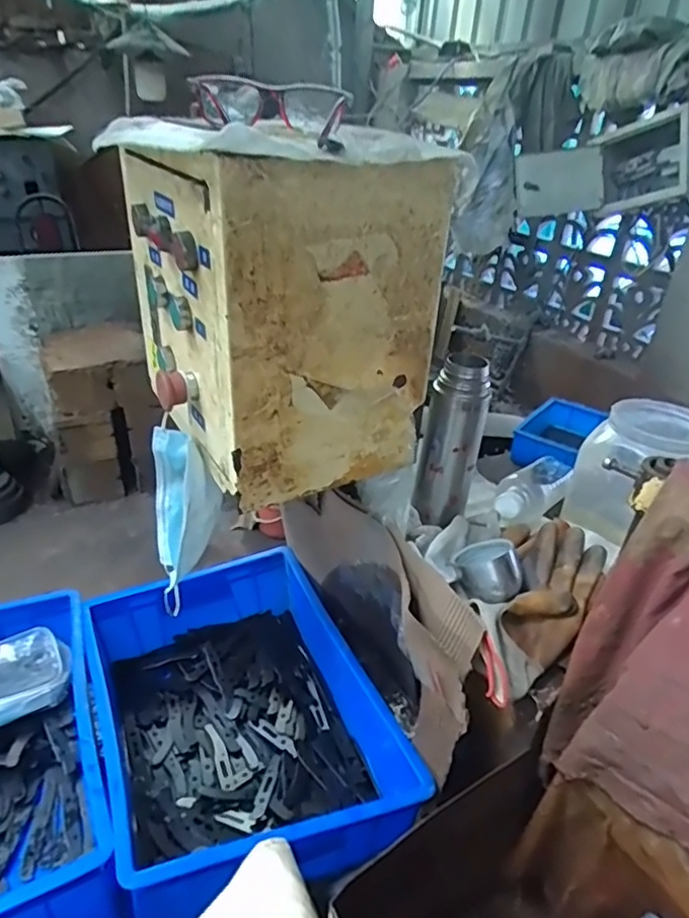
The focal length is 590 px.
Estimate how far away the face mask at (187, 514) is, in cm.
60.7
